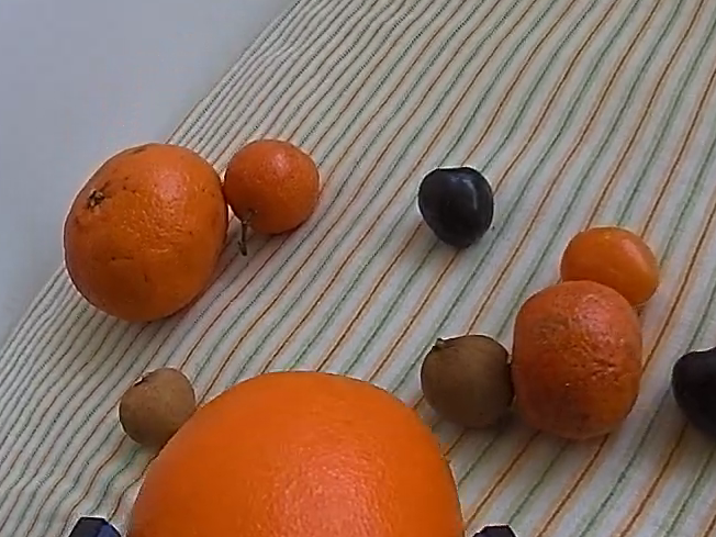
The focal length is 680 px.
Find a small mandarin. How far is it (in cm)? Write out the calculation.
Location: (271, 187)
Endpoints: (237, 151), (306, 220)
Span in pixels = sqrt((306 - 237)^2 + (220 - 151)^2) = 98 px
Physical span: about 3.7 cm
Depth = focal length * physical span / span in pixels = 680 * 3.7 / 98 = 25.7 cm
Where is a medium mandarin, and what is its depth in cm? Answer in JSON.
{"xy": [578, 358], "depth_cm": 14.2}
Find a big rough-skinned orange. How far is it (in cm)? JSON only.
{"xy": [145, 231], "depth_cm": 23.3}
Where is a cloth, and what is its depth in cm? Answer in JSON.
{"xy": [666, 32], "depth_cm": 20.5}
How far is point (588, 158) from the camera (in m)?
0.20
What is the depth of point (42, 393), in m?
0.29
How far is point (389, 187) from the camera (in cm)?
24.2
